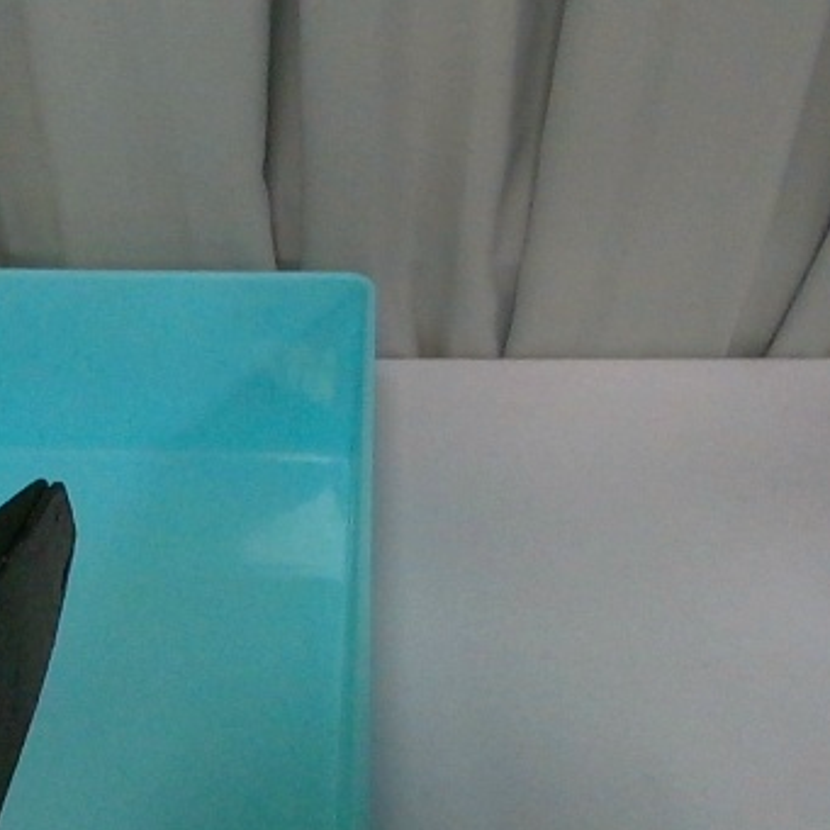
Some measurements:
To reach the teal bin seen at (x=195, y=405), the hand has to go left.
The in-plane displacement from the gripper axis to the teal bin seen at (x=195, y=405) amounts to 8.7 centimeters to the left and 21.3 centimeters down.
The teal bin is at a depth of 46.5 centimeters.
